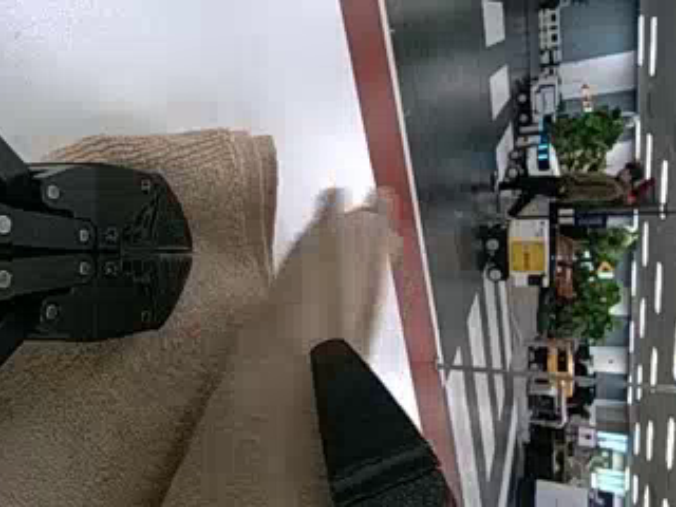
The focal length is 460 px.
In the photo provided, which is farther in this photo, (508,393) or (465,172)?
(508,393)

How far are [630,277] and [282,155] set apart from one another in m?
13.688

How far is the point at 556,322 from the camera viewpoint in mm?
9561

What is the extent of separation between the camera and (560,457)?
778.2 centimetres

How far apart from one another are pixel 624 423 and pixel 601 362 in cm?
263.5

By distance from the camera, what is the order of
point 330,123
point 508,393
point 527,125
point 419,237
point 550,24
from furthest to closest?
1. point 550,24
2. point 527,125
3. point 508,393
4. point 419,237
5. point 330,123

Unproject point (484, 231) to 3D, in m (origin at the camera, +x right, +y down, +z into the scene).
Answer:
(1.749, -0.264, 5.414)

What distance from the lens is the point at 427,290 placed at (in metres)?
3.416

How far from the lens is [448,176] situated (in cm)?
400.3

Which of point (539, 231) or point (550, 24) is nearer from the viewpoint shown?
point (539, 231)

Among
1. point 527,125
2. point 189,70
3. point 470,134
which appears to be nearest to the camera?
point 189,70

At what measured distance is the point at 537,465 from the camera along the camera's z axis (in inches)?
297.72

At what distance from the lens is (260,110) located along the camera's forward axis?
276 millimetres

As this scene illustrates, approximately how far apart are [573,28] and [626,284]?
6.961 metres

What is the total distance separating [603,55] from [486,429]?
1140.3 centimetres

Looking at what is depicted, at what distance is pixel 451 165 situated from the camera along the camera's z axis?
411.0 cm

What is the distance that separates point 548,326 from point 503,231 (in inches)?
211.14

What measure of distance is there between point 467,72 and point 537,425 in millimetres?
6196

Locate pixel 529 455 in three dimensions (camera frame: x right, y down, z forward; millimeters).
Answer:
(3262, 3442, 7713)

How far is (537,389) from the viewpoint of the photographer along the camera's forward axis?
7801 mm

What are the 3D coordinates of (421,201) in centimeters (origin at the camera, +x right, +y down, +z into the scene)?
(60.7, -37.6, 331.6)

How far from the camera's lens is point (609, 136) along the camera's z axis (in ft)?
26.188
